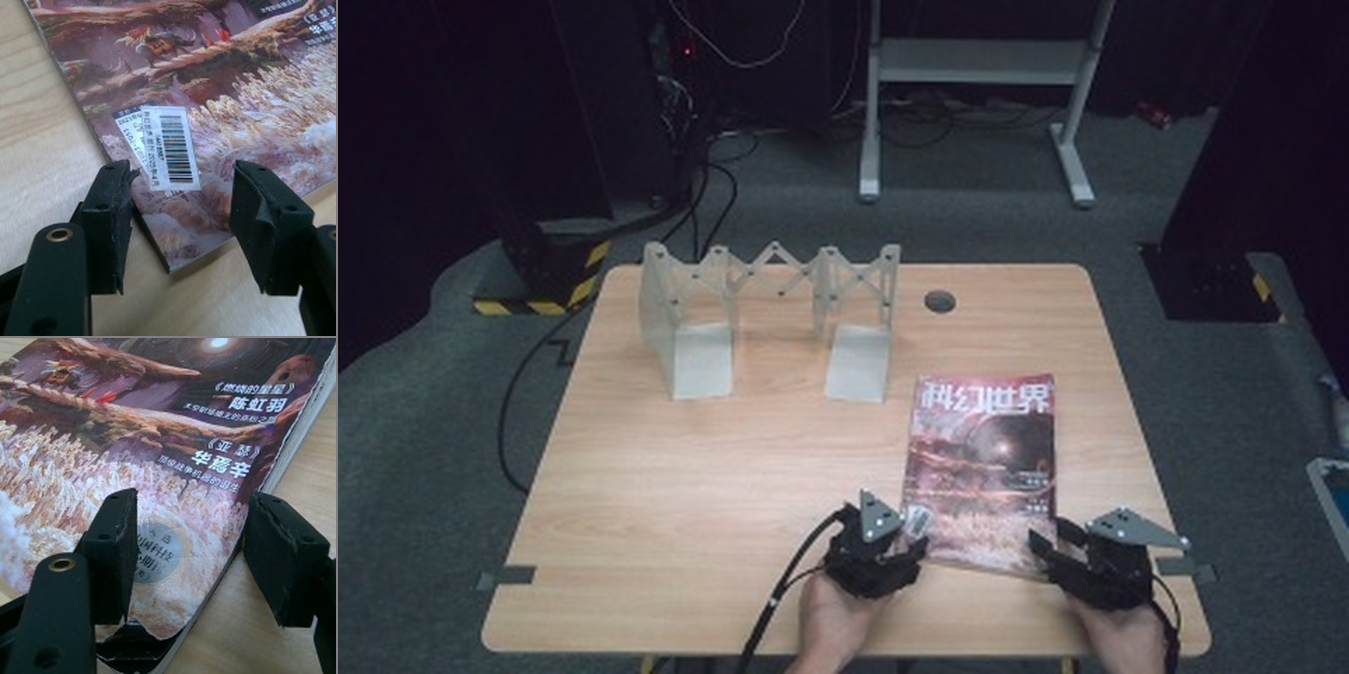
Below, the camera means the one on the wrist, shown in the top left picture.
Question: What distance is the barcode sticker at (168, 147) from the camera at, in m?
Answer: 0.104 m

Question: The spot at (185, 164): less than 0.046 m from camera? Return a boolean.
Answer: false

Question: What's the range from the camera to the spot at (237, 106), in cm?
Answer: 13.1 cm

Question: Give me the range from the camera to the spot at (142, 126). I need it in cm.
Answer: 10.7 cm

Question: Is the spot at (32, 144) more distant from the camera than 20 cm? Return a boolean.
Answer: false

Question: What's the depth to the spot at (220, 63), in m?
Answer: 0.152 m

